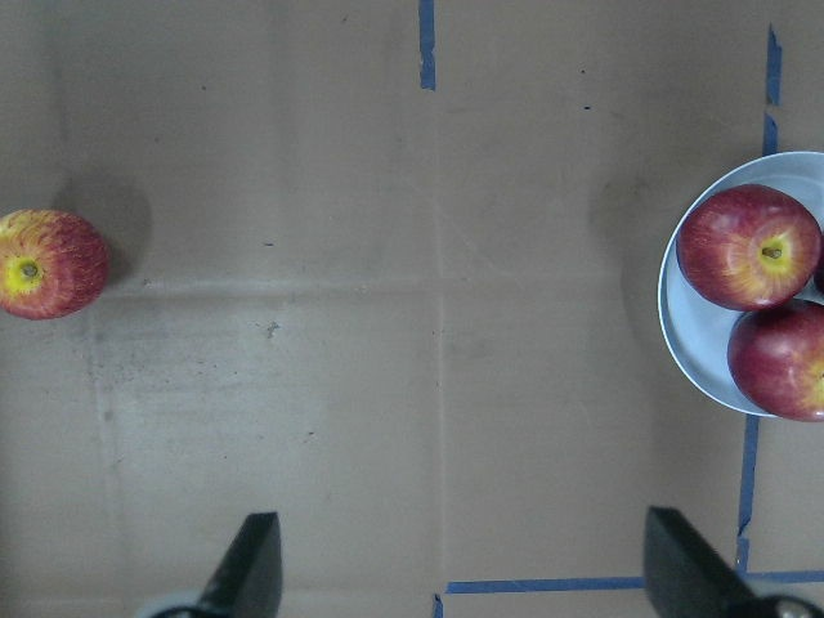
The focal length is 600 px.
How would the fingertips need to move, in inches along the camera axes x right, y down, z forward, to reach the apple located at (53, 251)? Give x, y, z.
-9.2, -3.6, 7.9

